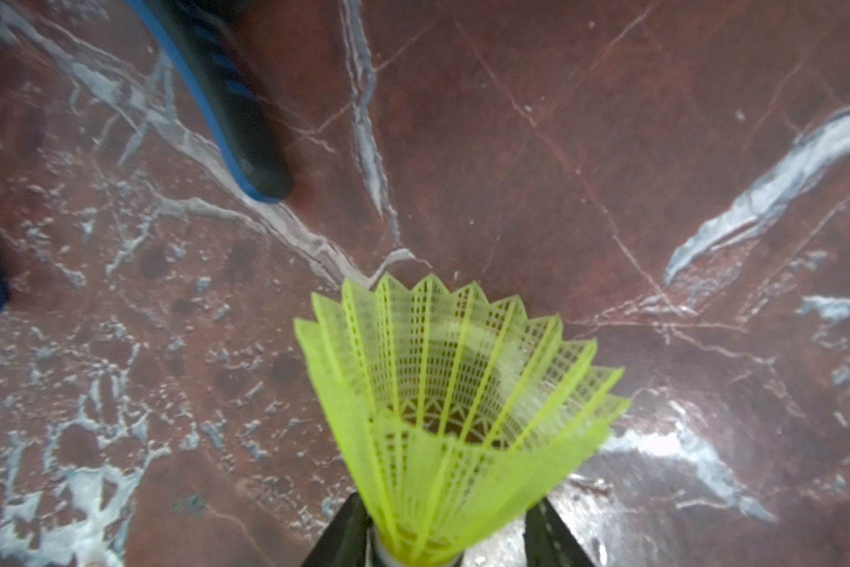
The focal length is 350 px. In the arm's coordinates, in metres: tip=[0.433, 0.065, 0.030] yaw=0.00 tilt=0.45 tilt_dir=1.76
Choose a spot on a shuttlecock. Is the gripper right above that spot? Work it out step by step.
Shuttlecock: pixel (468, 407)
Going straight down, the gripper lands at: (450, 483)
Offset right in the image ≈ 0.005 m
Offset up in the image ≈ 0.023 m
Image right, in the arm's axes = (cos(yaw), sin(yaw)) = (cos(0.00), sin(0.00)) = (1.000, 0.000)
Image up, in the arm's axes = (-sin(yaw), cos(yaw)) = (0.000, 1.000)
Move = offset right × image right + offset up × image up = 0.005 × (1.000, 0.000) + 0.023 × (0.000, 1.000) = (0.005, 0.023) m
Goal = tip + move = (0.433, 0.065) + (0.005, 0.023) = (0.438, 0.088) m
Length of the move = √(0.005² + 0.023²) = 0.024 m
Lined up (within 0.02 m)? 0.024 ≥ 0.02, so no
